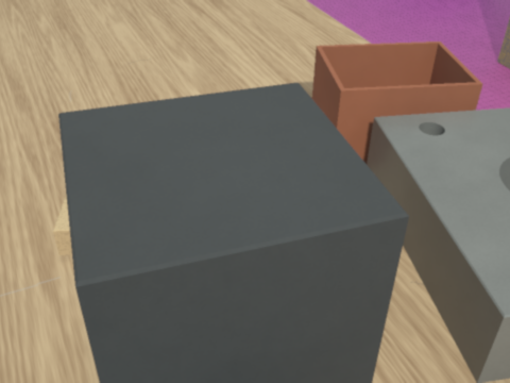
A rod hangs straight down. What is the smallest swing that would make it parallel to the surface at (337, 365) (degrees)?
0
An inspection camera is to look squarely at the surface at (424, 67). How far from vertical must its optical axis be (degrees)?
90
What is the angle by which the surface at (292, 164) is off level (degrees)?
0
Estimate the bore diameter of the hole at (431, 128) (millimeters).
12
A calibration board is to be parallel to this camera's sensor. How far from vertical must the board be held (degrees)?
37
